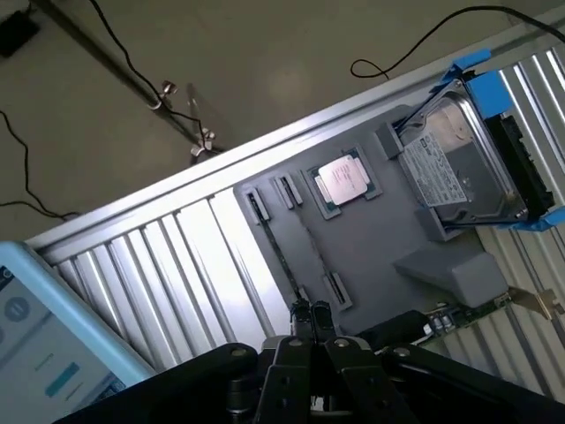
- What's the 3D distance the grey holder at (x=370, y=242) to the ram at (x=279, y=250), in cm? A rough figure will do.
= 9
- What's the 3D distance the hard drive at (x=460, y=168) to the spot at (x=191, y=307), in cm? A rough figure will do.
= 28
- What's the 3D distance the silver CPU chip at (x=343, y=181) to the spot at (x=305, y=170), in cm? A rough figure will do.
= 4
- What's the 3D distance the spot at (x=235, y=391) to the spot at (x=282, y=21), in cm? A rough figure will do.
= 137
